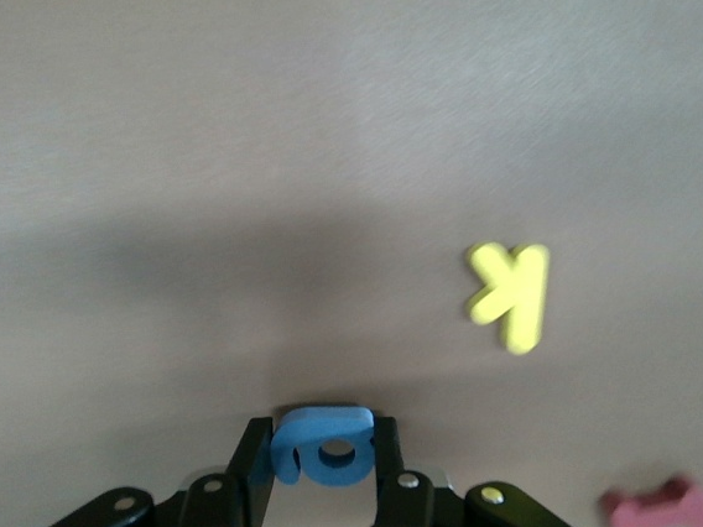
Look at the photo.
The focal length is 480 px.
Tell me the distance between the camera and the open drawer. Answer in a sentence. This photo doesn't show any open drawer.
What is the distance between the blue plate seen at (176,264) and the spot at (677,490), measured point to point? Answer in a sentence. I can't answer that: there isn't a blue plate in the photo.
Point to the blue letter. (323,444)
